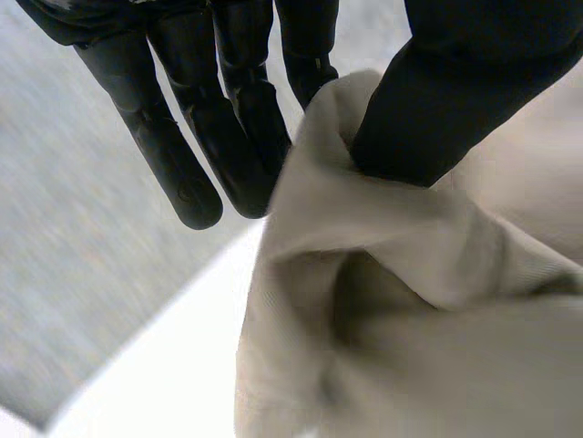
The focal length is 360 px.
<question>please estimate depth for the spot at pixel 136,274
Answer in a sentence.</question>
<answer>The depth is 628 mm.</answer>
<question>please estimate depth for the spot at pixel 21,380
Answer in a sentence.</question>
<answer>The depth is 580 mm.</answer>
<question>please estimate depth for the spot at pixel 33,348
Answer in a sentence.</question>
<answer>The depth is 581 mm.</answer>
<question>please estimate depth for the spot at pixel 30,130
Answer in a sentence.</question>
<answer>The depth is 548 mm.</answer>
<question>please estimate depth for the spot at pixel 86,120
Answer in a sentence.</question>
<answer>The depth is 574 mm.</answer>
